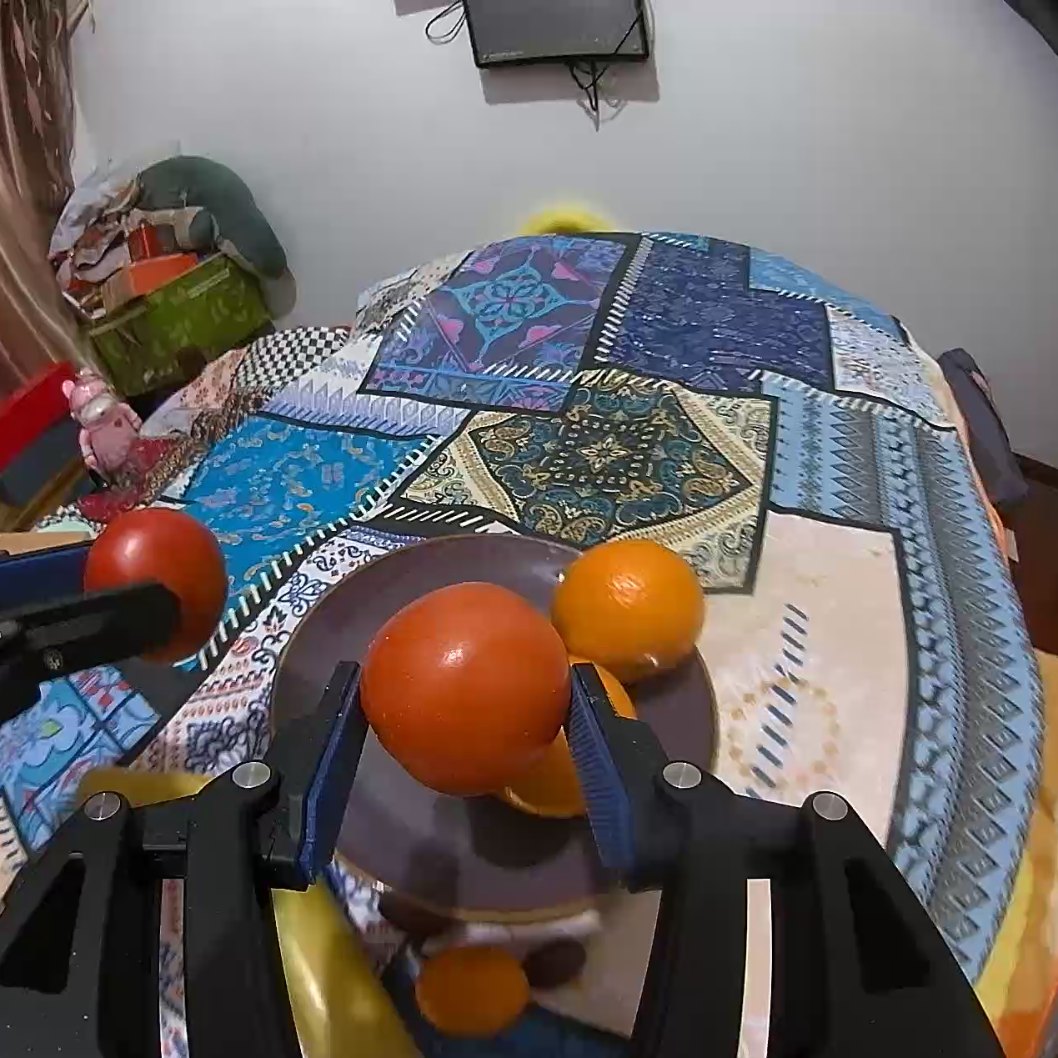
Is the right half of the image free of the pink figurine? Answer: yes
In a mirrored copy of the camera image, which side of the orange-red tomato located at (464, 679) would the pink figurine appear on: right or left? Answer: right
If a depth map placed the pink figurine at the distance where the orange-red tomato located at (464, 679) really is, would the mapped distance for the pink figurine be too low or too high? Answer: too low
